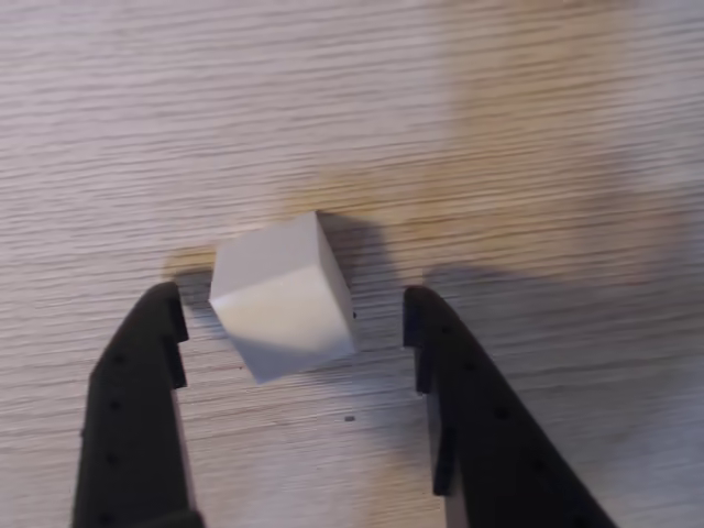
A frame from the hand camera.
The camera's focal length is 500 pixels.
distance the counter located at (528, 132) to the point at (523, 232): 29mm
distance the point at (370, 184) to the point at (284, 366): 50mm
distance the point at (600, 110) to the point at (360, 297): 86mm
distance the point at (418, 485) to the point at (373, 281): 99mm
